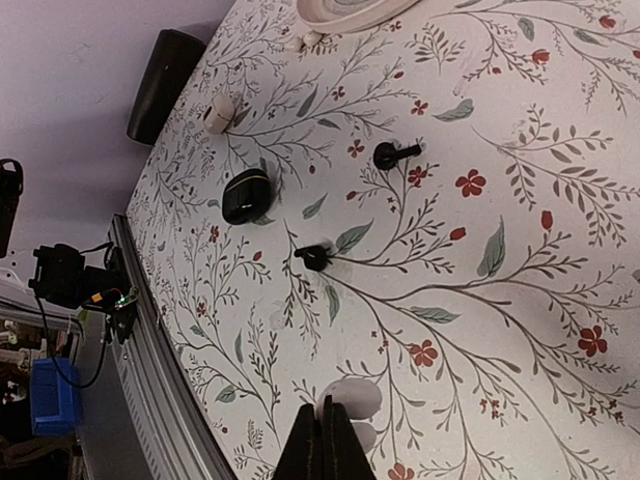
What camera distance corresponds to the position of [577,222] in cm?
13.8

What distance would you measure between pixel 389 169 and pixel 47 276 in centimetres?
47.4

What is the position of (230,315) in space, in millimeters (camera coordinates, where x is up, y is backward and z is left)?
(-66, -297, 77)

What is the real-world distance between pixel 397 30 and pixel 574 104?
15.6 centimetres

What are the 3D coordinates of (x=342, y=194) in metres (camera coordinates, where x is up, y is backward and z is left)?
(0.032, -0.244, -0.016)

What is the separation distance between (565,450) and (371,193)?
7.33 inches

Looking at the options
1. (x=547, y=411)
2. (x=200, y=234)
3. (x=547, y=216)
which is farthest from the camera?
(x=200, y=234)

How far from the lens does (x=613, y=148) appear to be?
129mm

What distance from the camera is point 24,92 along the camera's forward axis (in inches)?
17.52

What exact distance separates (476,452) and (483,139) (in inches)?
6.59

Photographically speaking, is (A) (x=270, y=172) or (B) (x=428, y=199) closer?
(B) (x=428, y=199)

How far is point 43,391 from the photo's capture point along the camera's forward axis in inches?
27.29

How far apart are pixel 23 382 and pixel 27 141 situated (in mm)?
1242

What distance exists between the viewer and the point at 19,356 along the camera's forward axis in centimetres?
95.0

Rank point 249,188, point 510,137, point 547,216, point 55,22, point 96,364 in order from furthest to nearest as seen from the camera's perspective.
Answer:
1. point 96,364
2. point 55,22
3. point 249,188
4. point 510,137
5. point 547,216

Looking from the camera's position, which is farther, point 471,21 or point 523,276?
point 471,21

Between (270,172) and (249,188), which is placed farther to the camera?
(270,172)

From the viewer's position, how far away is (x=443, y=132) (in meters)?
0.200

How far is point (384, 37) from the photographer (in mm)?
253

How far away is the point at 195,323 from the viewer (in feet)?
1.100

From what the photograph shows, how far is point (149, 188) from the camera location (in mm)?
536

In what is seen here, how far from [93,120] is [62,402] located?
1.985 ft

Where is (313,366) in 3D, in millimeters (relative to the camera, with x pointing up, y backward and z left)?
(-83, -223, 4)
